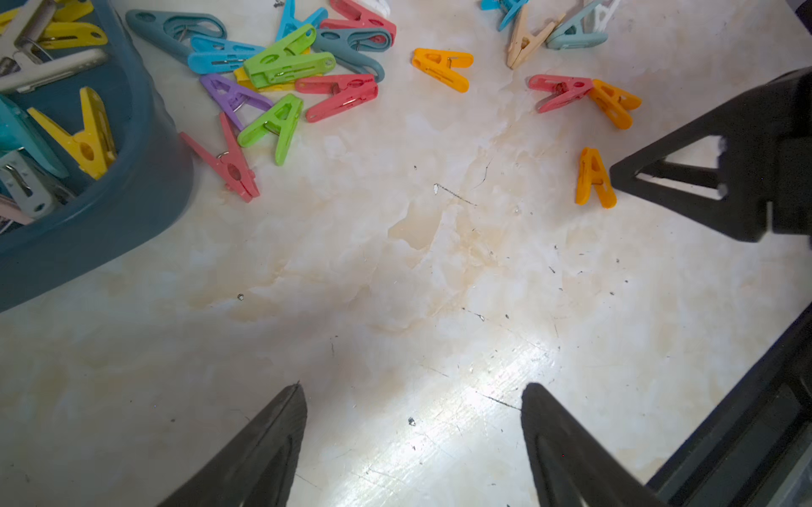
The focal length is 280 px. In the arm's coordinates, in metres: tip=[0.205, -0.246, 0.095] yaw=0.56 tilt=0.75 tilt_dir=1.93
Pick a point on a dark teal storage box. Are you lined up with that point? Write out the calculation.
Dark teal storage box: pixel (125, 206)
Where the gripper would land if lowered straight down: (383, 370)
Gap right in the image ≈ -0.118 m
Gap up in the image ≈ 0.072 m
Image right, in the arm's axes = (cos(yaw), sin(yaw)) = (cos(0.56), sin(0.56)) = (0.847, 0.531)
Image up, in the arm's axes = (-sin(yaw), cos(yaw)) = (-0.531, 0.847)
Move = gap right × image right + gap up × image up = -0.118 × (0.847, 0.531) + 0.072 × (-0.531, 0.847) = (-0.138, -0.002) m
New position = tip + move = (0.205, -0.246) + (-0.138, -0.002) = (0.067, -0.248) m
Distance to move = √((-0.138)² + (-0.002)²) = 0.138 m
Lined up (within 0.02 m)? 0.138 ≥ 0.02, so no
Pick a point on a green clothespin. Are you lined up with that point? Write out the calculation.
Green clothespin: pixel (277, 122)
Where the gripper would land if lowered straight down: (383, 370)
Gap right in the image ≈ -0.073 m
Gap up in the image ≈ 0.146 m
Image right, in the arm's axes = (cos(yaw), sin(yaw)) = (cos(0.56), sin(0.56)) = (0.847, 0.531)
Image up, in the arm's axes = (-sin(yaw), cos(yaw)) = (-0.531, 0.847)
Move = gap right × image right + gap up × image up = -0.073 × (0.847, 0.531) + 0.146 × (-0.531, 0.847) = (-0.139, 0.085) m
New position = tip + move = (0.205, -0.246) + (-0.139, 0.085) = (0.066, -0.161) m
Distance to move = √((-0.139)² + 0.085²) = 0.163 m
Lined up (within 0.02 m)? 0.163 ≥ 0.02, so no
